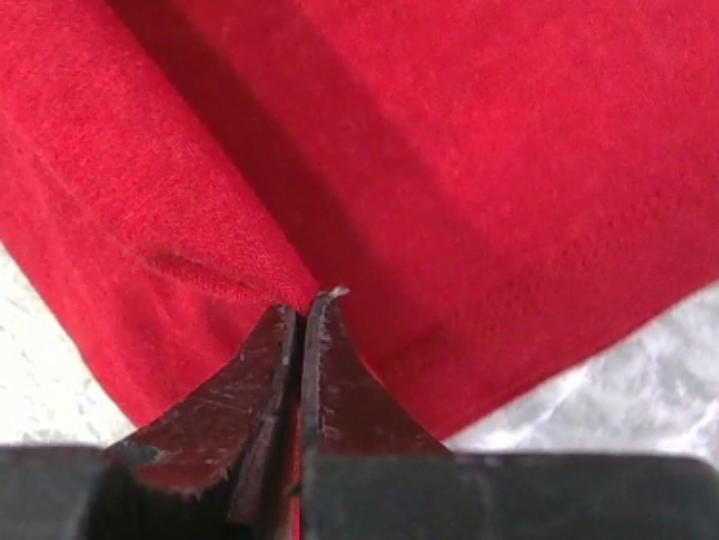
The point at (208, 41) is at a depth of 6.7 in.
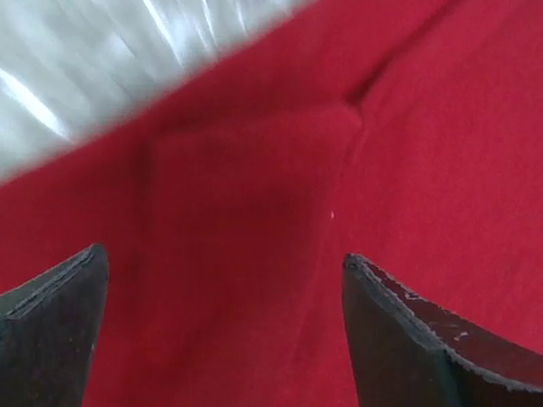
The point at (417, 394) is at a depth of 3.4 in.
